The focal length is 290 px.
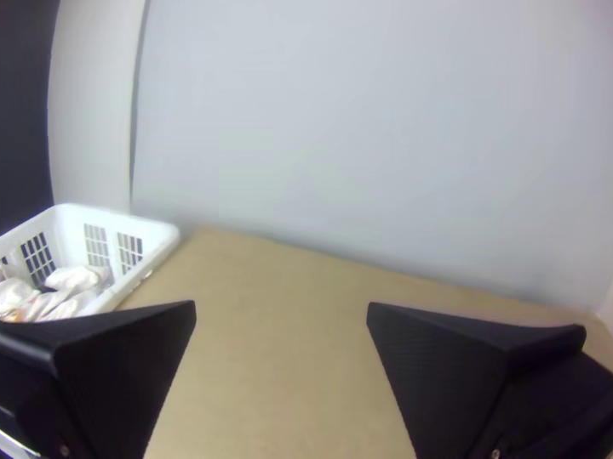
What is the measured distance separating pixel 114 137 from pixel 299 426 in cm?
97.3

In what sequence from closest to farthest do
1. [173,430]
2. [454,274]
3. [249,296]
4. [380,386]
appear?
1. [173,430]
2. [380,386]
3. [249,296]
4. [454,274]

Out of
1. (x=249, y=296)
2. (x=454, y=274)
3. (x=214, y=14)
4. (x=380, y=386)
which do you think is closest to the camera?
(x=380, y=386)

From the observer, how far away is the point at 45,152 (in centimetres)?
86.3

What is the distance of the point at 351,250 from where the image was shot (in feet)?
2.596

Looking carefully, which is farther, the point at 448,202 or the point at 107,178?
the point at 107,178

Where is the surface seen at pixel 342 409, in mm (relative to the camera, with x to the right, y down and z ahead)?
(44, 200, 282)

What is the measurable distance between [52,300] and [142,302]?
0.887 feet

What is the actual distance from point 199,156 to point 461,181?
0.696 meters

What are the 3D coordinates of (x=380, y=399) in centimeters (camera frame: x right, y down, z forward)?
(9.3, 20.1, 30.0)

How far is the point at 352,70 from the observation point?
23.76 inches

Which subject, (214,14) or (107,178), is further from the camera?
(107,178)

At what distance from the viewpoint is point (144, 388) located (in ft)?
0.203

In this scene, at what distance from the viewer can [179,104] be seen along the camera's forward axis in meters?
0.711

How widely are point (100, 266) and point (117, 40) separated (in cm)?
71.5

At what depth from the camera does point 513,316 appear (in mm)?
499

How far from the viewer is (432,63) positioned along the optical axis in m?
0.557

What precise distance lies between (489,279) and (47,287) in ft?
3.855

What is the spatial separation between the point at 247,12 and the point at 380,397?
0.828 m

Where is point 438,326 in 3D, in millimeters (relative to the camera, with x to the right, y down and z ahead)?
(34, 24, 67)

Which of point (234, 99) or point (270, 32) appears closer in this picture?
point (270, 32)

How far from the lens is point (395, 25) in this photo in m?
0.535

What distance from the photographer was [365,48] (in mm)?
574
